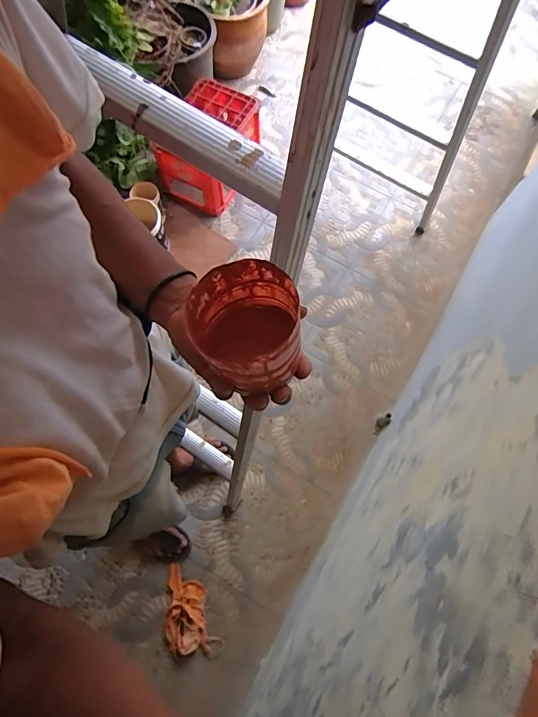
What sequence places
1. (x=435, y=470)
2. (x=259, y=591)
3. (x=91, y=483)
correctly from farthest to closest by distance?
(x=259, y=591)
(x=435, y=470)
(x=91, y=483)

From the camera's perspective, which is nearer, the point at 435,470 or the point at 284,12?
the point at 435,470

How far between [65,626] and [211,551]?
101.8 centimetres

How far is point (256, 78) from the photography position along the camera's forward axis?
1.964 m

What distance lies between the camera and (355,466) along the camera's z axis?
143.2 centimetres

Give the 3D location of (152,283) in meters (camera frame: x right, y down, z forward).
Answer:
(-0.121, -0.078, 0.436)

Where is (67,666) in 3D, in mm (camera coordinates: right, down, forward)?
(-173, 265, 362)

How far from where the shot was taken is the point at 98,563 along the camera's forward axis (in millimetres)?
1301

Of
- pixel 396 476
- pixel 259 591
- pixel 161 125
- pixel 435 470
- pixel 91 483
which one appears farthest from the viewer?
pixel 259 591

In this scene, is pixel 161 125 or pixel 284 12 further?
pixel 284 12

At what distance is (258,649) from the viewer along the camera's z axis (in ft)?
4.069

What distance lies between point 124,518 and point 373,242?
146.5 centimetres

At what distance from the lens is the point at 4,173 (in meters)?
0.237

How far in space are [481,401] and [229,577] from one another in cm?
97.4

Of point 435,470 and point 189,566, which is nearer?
point 435,470

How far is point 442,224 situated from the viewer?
1726 mm

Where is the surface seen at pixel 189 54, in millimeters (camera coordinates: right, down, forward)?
(-300, -1142, 1585)

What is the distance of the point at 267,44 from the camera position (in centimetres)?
204.0

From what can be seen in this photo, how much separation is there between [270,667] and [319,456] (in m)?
0.604

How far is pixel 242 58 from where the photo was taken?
1834mm

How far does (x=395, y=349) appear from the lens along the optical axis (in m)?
1.546

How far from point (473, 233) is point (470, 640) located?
5.450 ft

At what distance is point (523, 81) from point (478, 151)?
0.515 metres
